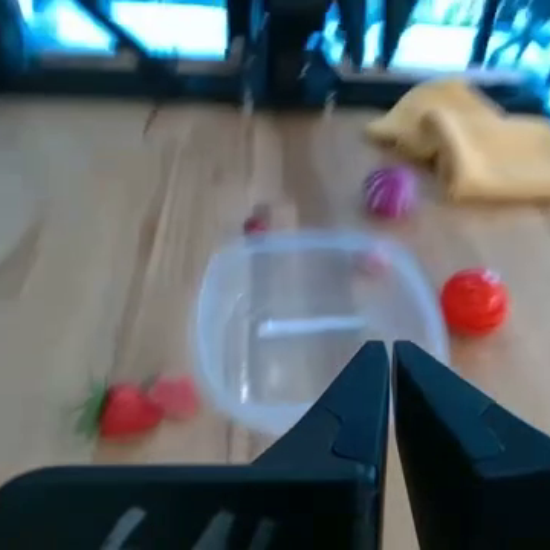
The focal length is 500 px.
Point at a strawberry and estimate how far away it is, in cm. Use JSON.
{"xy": [173, 394], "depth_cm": 32.8}
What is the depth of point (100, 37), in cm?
71.1
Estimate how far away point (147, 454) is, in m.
0.308
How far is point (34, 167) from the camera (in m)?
0.518
